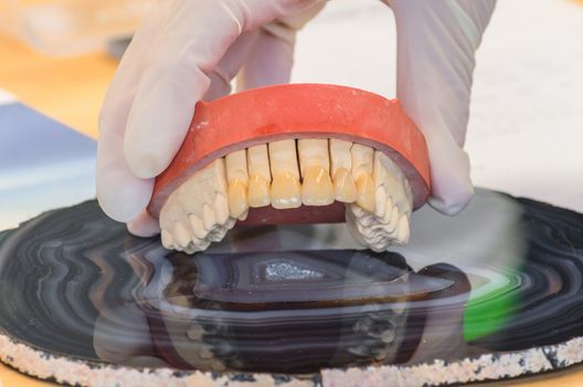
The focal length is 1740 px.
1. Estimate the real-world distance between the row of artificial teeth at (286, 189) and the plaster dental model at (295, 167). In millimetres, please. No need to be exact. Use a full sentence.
The row of artificial teeth at (286, 189) and the plaster dental model at (295, 167) sit about 7mm from each other.
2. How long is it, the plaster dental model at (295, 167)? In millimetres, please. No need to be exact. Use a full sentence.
The estimate for the length of the plaster dental model at (295, 167) is 67mm.
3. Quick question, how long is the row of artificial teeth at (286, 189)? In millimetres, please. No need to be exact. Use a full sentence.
The maximum extent of the row of artificial teeth at (286, 189) is roughly 60mm.
